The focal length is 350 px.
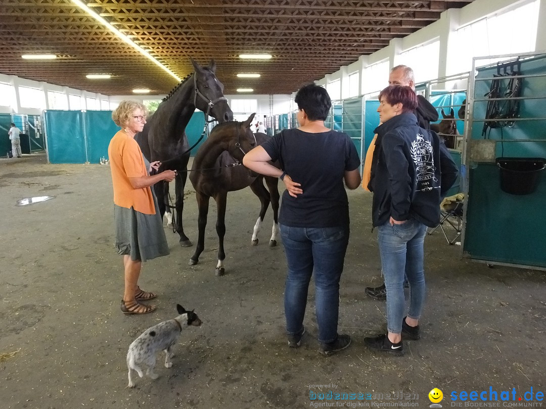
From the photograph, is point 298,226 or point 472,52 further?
point 472,52

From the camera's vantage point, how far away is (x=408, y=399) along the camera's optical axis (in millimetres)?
1962

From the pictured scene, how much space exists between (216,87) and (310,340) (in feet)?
9.40

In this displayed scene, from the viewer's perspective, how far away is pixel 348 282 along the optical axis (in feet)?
11.5

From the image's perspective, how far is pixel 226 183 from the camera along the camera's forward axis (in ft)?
12.3

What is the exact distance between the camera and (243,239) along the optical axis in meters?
4.86

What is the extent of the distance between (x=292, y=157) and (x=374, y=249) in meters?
2.78

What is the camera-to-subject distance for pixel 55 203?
7.15 m

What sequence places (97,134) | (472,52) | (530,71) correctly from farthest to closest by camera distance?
1. (97,134)
2. (472,52)
3. (530,71)

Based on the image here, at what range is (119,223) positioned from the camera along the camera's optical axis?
2715mm

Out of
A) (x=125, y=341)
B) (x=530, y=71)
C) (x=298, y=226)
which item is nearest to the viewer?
(x=298, y=226)

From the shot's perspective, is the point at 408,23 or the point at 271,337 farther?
the point at 408,23

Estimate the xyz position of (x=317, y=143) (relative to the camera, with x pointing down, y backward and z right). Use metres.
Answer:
(-0.34, -1.95, 0.25)

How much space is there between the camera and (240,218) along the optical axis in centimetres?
601

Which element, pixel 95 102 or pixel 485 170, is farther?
pixel 95 102

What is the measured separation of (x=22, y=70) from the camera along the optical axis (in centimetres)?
1859

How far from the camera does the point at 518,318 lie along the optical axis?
2752mm

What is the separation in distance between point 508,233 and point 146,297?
12.0 feet

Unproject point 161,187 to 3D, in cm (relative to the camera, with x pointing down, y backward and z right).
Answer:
(-22, -452, -143)

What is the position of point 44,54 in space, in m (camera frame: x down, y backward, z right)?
(-6.25, -14.60, -9.49)

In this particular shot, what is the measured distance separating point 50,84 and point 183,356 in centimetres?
2810

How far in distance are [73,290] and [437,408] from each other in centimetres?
320

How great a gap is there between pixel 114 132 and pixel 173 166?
12.1 m
